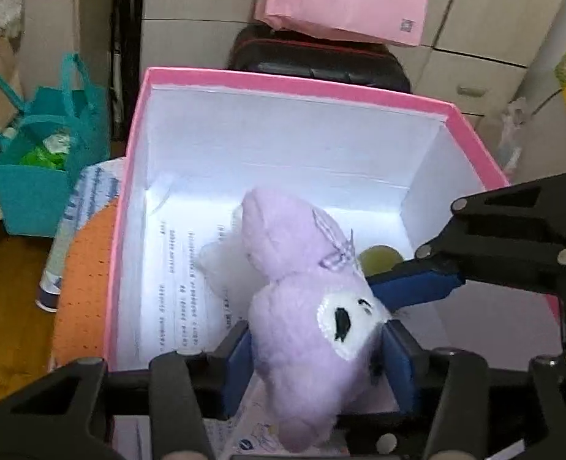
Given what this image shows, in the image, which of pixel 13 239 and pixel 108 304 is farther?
pixel 13 239

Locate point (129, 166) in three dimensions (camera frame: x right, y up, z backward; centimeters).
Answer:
(-6.8, 2.8, -19.4)

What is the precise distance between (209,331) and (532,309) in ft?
0.605

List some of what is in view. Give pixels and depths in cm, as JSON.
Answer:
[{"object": "open pink box", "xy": [286, 82], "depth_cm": 26.9}, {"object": "purple plush toy", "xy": [311, 318], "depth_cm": 14.8}, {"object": "teal bag", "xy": [48, 165], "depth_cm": 80.6}]

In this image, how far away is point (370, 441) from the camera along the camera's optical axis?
132 millimetres

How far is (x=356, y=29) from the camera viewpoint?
0.806 metres

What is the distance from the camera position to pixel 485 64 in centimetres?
110.5

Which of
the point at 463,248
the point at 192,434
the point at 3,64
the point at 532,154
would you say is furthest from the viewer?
the point at 532,154

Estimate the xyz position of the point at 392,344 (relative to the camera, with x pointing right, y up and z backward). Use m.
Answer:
(0.033, -0.035, -0.135)

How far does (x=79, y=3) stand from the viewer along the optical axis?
2.986ft

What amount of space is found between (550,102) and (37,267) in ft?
4.660

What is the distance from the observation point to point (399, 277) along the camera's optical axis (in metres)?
0.183

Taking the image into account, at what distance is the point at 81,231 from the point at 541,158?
1.209 m

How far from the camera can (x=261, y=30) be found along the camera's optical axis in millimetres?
868

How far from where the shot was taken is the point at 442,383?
106 millimetres

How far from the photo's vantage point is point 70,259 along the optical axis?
0.290 m

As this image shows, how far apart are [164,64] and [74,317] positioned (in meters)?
0.832

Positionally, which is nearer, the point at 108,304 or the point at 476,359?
the point at 476,359
